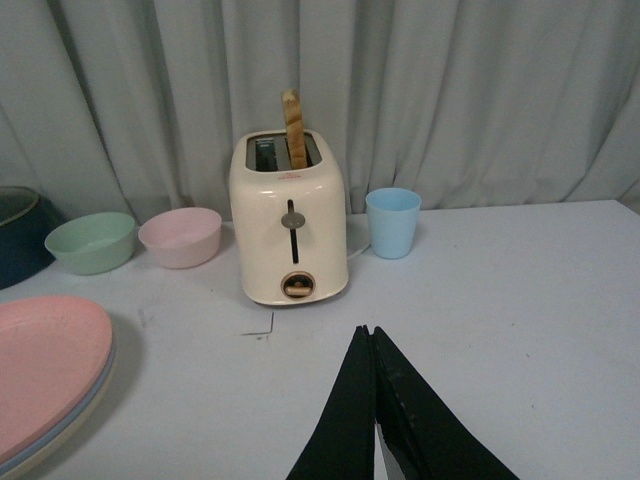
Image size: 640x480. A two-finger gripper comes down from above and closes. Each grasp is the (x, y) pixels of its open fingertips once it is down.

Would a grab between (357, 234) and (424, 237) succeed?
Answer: No

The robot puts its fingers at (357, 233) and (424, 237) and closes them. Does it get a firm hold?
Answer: No

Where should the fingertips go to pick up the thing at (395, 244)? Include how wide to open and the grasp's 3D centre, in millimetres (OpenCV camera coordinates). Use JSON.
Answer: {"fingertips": [[359, 224], [424, 228]], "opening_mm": 89, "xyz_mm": [99, -26, 558]}

